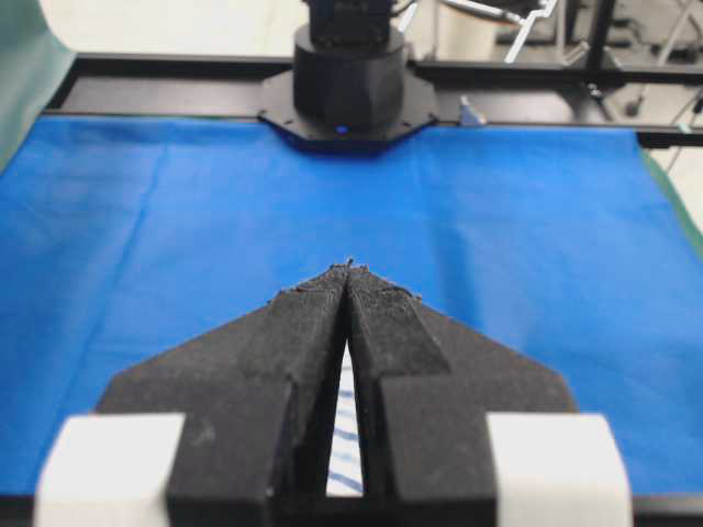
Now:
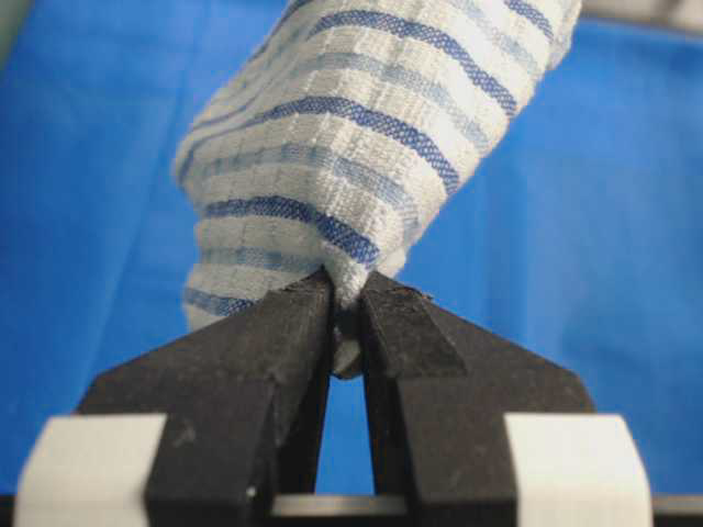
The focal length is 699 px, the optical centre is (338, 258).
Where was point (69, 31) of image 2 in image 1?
[43, 175]
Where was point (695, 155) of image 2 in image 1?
[611, 207]
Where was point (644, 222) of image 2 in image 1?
[577, 257]
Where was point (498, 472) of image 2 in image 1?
on the gripper
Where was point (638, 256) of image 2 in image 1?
[579, 281]
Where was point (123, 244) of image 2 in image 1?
[90, 319]
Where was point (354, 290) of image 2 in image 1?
moved
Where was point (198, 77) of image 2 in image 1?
[158, 196]
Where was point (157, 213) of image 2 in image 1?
[123, 294]
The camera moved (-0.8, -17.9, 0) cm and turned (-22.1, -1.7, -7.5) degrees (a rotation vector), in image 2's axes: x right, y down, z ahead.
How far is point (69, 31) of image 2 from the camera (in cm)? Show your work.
In image 1: (43, 175)
Lens distortion: small
With the camera's turn undone = (43, 175) rotated by (22.1, 1.7, 7.5) degrees = (61, -168)
Shift in y = -168 − 31 = -199 px
Pixels from centre = -168 − 258 = -426 px
Depth = (focal length × move down − pixels from centre × move ahead) ÷ shift = (699 × (-17.9) − (-426) × 0) ÷ (-199) = (-12512.1 − 0) ÷ (-199) = -12512.1 ÷ (-199) = 62.9 cm
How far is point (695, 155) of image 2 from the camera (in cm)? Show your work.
In image 1: (611, 207)
Lens distortion: small
With the camera's turn undone = (611, 207) rotated by (22.1, 1.7, 7.5) degrees = (688, -44)
Shift in y = -44 − 155 = -199 px
Pixels from centre = -44 − 258 = -302 px
Depth = (focal length × move down − pixels from centre × move ahead) ÷ shift = (699 × (-17.9) − (-302) × 0) ÷ (-199) = (-12512.1 − 0) ÷ (-199) = -12512.1 ÷ (-199) = 62.9 cm
